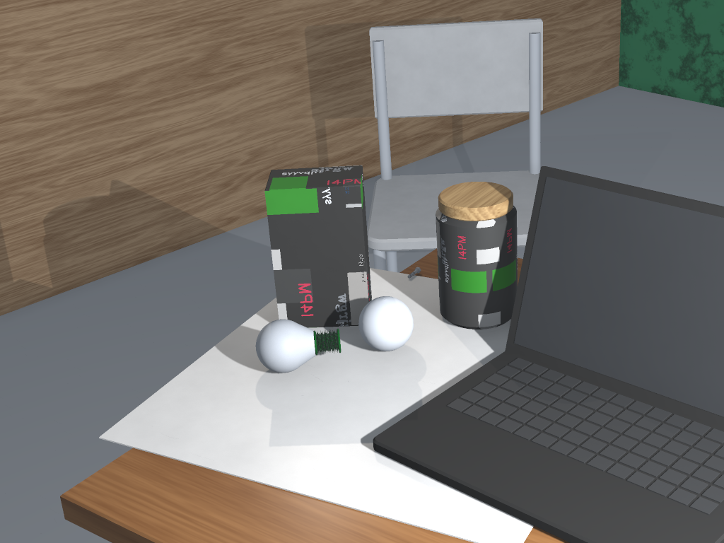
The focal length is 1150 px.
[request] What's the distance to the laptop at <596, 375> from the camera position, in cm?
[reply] 108.5 centimetres.
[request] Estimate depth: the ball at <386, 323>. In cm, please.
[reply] 115.6 centimetres.
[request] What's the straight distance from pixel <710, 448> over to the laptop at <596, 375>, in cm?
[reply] 14.4 centimetres.
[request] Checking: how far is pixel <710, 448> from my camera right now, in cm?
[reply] 97.3 centimetres.
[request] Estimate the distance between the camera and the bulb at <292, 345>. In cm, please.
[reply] 113.5 centimetres.
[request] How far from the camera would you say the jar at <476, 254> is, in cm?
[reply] 117.6 centimetres.
